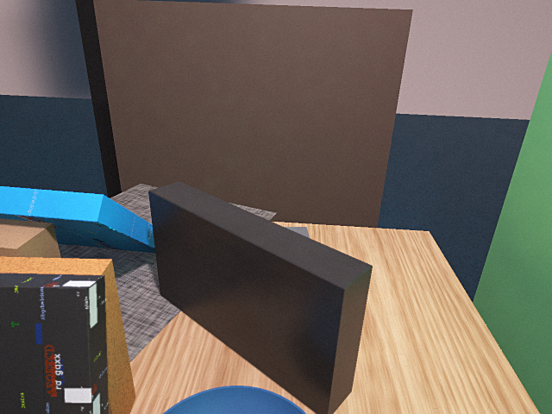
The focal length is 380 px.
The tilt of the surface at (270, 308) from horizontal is 90°.
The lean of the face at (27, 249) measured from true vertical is 0°.
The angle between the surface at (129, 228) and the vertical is 0°.
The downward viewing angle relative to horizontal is 25°.
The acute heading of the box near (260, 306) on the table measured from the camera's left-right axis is 41°.
